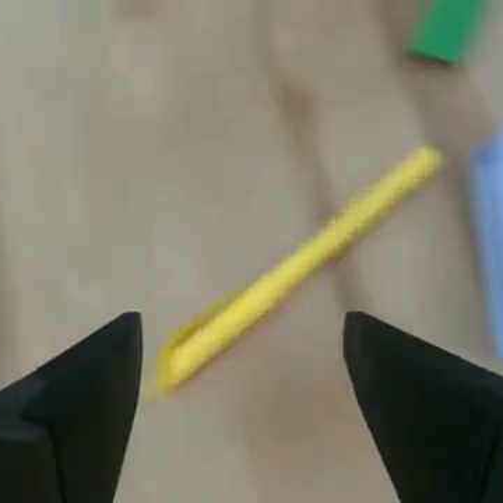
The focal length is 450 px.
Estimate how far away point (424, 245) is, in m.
0.165
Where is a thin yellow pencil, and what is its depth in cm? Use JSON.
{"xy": [298, 266], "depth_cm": 17.2}
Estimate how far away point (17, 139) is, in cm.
22.7
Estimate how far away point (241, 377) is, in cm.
17.5
